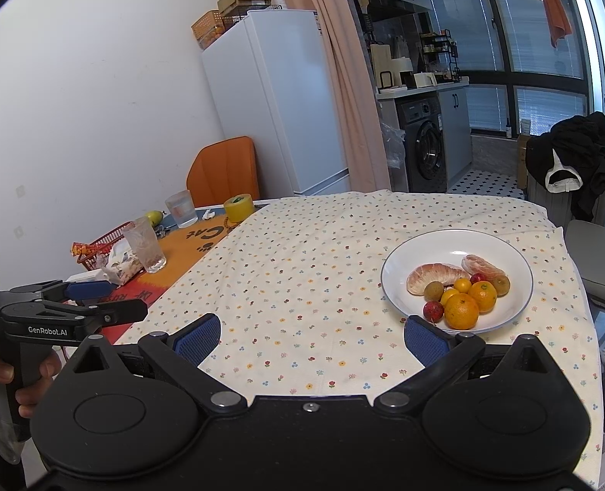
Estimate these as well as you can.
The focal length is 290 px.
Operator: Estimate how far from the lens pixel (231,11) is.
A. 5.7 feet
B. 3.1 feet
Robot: B. 3.1 feet
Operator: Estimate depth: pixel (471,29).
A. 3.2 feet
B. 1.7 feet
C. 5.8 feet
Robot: C. 5.8 feet
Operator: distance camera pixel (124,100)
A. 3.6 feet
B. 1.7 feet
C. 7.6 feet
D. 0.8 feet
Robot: A. 3.6 feet
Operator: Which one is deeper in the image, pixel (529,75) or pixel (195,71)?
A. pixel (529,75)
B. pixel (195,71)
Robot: A. pixel (529,75)
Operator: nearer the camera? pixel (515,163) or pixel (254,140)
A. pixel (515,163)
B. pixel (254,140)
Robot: B. pixel (254,140)
